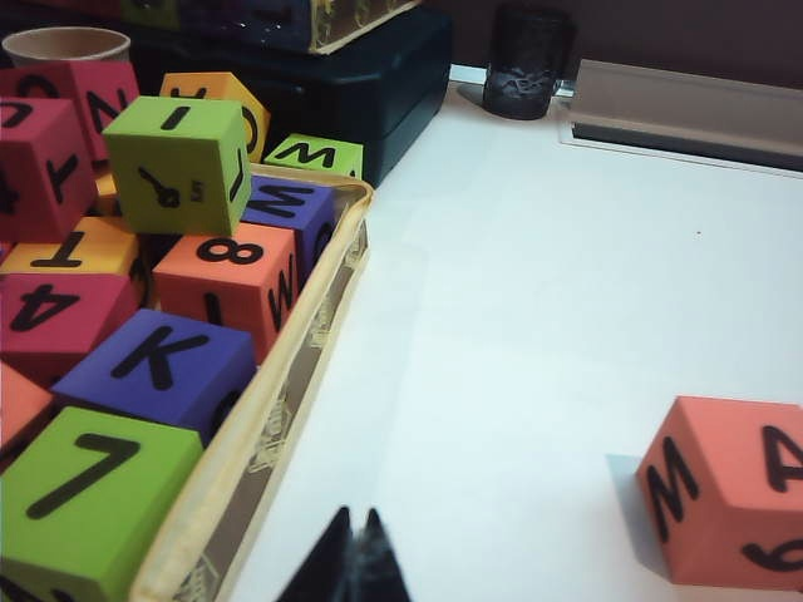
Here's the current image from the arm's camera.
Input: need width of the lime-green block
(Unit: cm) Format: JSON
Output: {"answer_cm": 6.6}
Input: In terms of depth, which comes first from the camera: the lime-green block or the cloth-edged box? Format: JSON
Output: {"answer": "cloth-edged box"}
